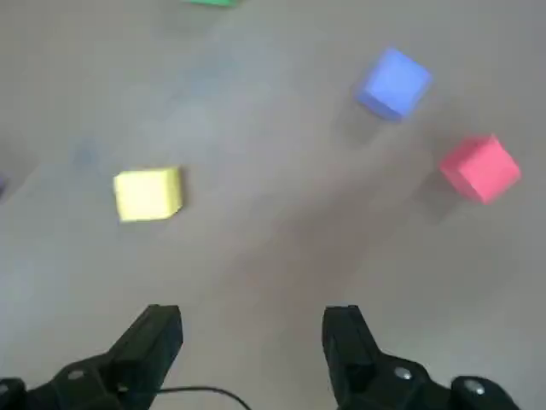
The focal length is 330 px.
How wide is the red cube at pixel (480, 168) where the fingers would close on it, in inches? 3.1 inches
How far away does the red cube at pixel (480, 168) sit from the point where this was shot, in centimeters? 41.9 centimeters
